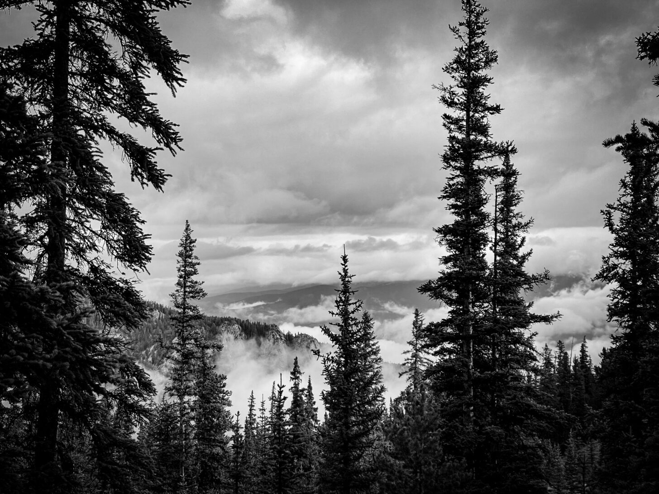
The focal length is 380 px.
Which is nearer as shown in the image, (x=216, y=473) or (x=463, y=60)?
(x=463, y=60)

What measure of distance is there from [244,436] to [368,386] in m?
53.8

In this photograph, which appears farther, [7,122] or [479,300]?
[479,300]

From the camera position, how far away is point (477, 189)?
16.3 meters

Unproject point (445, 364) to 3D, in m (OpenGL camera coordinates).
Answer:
(4.63, -4.71, -15.38)

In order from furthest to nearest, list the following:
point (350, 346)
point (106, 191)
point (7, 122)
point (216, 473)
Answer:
point (216, 473) > point (350, 346) > point (106, 191) > point (7, 122)

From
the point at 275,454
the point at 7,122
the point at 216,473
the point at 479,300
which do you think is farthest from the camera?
the point at 216,473

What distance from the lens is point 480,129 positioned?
1630 centimetres

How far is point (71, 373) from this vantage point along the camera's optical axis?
16.7 ft

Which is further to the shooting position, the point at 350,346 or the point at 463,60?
the point at 350,346

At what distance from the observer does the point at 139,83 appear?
7473 mm

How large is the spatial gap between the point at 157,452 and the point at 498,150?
27.4m

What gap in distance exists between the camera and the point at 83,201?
7.08 m

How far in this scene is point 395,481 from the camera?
13492mm

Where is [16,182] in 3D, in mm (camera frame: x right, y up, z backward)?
(-4243, 876, -5211)

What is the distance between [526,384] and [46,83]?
20.0 m

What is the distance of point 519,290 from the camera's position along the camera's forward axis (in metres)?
20.2

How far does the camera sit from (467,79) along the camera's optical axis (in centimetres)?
1652

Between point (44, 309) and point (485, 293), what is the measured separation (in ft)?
48.4

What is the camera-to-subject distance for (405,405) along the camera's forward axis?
50.8 feet

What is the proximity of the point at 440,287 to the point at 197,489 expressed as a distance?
23.4 m

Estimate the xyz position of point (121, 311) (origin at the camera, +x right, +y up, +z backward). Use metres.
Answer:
(-4.08, -1.27, -7.52)

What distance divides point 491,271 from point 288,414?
15.6m
